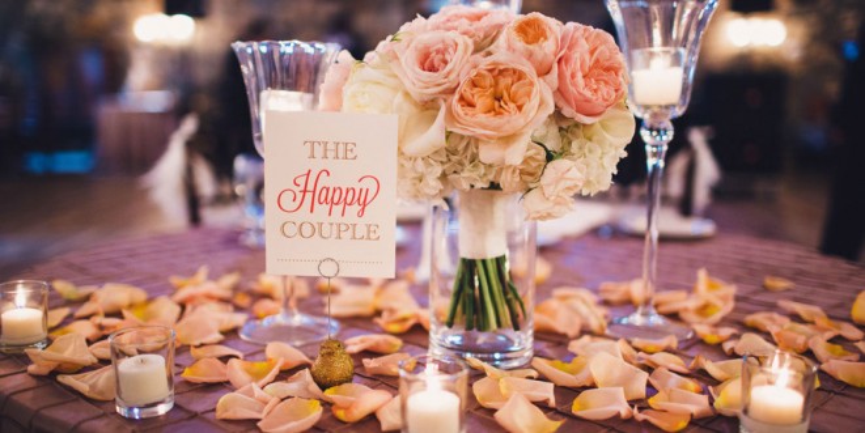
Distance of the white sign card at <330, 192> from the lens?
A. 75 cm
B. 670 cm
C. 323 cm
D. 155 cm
A.
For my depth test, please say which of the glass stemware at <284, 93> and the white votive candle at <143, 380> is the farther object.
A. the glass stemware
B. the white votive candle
A.
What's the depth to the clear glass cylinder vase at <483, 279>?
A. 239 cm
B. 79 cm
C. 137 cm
B.
